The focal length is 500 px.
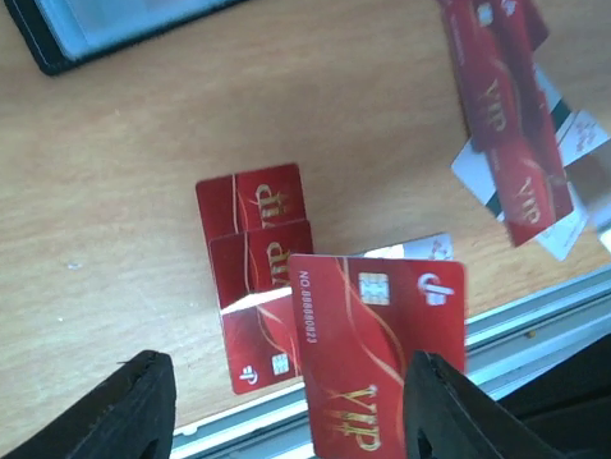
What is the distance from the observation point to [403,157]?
277 mm

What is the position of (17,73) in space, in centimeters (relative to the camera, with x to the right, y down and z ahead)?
(-12.0, -6.5, 19.9)

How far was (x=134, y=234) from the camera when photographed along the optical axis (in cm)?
23.0

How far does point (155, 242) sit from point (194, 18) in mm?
105

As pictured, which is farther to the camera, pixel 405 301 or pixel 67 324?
pixel 67 324

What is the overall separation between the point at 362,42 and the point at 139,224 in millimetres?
145

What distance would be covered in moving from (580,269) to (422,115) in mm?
166

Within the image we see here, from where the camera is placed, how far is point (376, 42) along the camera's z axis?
0.847 feet

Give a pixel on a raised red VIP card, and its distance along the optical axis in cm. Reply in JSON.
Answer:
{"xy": [380, 361], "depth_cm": 16.4}

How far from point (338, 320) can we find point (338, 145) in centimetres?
12.4

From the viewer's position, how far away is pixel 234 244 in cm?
24.9

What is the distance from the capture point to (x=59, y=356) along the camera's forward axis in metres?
0.228

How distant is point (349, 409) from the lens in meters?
0.174

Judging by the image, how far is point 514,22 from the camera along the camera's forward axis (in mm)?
289

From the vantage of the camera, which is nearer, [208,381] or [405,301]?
[405,301]

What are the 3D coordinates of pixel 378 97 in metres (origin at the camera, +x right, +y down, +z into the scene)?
(0.039, -0.070, 0.265)

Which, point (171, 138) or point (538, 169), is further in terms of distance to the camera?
point (538, 169)

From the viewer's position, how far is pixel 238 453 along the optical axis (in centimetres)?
27.6
